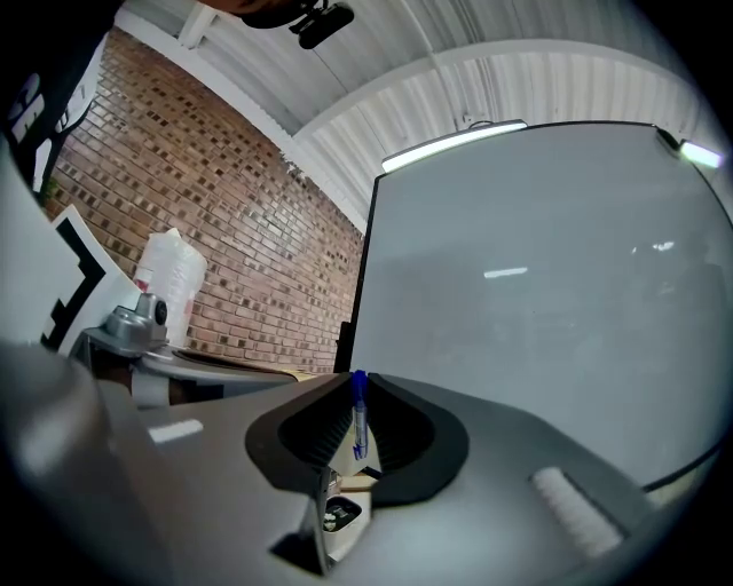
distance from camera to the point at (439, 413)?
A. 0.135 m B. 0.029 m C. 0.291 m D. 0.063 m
D. 0.063 m
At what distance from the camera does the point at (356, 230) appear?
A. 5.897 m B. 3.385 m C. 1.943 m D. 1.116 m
C. 1.943 m
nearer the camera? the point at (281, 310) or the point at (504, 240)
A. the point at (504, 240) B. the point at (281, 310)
A. the point at (504, 240)
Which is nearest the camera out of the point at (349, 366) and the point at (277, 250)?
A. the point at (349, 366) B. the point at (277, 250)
A. the point at (349, 366)
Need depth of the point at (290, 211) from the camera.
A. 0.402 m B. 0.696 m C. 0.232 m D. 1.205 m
D. 1.205 m
